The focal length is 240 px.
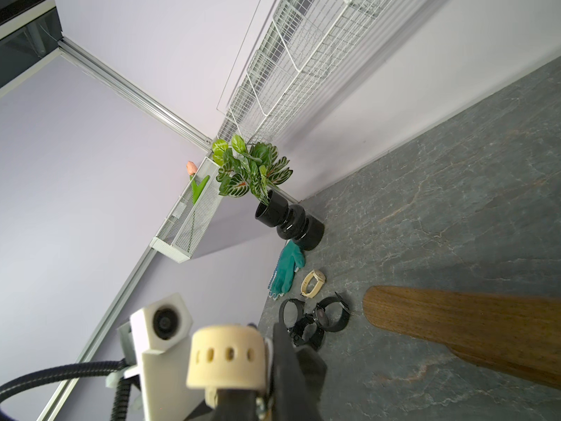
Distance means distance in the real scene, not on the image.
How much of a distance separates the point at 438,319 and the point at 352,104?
1.523ft

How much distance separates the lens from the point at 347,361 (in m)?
0.408

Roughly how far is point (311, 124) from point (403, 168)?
257 millimetres

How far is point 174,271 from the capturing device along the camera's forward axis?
26.91 inches

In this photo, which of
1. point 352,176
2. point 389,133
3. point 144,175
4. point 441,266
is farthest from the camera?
point 144,175

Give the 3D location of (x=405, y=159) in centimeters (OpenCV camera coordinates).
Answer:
(27.3, -10.5, 54.1)

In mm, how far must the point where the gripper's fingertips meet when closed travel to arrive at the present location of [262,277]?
745

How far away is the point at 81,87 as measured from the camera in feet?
2.337

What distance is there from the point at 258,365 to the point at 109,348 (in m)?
0.698

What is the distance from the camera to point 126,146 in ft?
2.404

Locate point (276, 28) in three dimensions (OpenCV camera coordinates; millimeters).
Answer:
(-10, -347, 475)

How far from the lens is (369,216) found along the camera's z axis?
21.56 inches

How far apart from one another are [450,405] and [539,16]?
50.9 cm

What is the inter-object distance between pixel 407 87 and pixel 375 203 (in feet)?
0.753

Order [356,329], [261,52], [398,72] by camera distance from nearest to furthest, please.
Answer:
[356,329]
[398,72]
[261,52]

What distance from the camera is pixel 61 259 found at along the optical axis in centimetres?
56.6

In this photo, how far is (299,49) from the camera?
512mm

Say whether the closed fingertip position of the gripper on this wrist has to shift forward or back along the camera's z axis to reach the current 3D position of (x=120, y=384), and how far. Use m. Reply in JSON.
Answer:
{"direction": "forward", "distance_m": 0.031}

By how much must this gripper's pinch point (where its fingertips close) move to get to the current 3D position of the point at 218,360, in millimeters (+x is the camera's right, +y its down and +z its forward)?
(-10, -10, -31)

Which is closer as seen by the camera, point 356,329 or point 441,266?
point 441,266

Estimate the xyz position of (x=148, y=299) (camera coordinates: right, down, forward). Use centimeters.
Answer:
(-36.6, 22.9, 63.1)

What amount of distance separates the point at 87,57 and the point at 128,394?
1.009 metres

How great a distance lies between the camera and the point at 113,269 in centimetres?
61.4

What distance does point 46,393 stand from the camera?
1.578 feet

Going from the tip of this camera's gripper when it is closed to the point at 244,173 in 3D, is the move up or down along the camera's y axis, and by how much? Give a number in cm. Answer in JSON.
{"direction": "up", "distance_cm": 12.9}

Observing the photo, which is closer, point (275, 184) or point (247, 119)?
point (275, 184)

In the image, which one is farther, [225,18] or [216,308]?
[216,308]
